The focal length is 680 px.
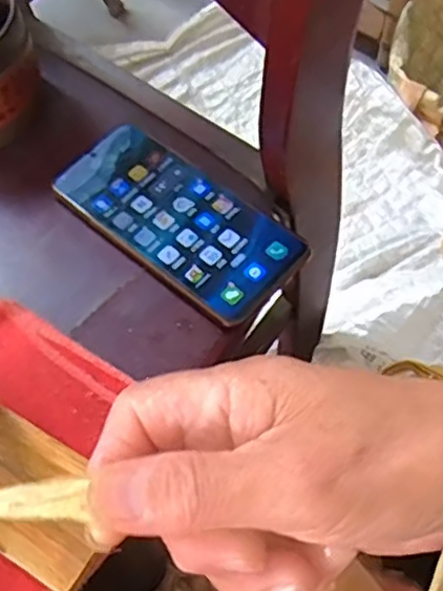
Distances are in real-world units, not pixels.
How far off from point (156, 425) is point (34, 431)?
0.16 meters

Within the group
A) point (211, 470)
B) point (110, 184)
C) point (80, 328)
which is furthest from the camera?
point (110, 184)

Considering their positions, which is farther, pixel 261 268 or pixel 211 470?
pixel 261 268

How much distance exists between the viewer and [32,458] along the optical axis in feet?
1.15

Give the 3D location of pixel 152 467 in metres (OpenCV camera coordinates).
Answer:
(-0.021, 0.053, 0.207)

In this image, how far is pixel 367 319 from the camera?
0.67 m

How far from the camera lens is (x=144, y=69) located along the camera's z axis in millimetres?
1064

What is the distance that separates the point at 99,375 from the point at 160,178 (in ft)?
0.47

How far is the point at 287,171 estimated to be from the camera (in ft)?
1.40

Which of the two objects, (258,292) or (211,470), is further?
(258,292)

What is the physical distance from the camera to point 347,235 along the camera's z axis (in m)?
0.92

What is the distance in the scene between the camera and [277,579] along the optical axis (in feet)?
0.68

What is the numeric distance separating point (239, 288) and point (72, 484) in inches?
8.54

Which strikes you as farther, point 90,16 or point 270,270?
point 90,16

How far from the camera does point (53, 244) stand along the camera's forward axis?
1.475 ft

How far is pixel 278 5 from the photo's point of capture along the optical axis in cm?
33.8

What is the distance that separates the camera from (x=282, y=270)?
0.42 metres

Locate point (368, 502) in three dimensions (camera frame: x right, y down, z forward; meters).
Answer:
(0.042, 0.059, 0.191)

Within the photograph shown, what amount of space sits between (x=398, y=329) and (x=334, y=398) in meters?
0.48

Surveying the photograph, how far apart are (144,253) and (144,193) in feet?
0.15

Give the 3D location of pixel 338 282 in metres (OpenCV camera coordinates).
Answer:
(0.151, -0.016, 0.889)

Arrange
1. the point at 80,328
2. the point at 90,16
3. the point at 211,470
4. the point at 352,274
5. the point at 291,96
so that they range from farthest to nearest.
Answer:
the point at 90,16 → the point at 352,274 → the point at 80,328 → the point at 291,96 → the point at 211,470

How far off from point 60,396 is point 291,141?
0.648 ft
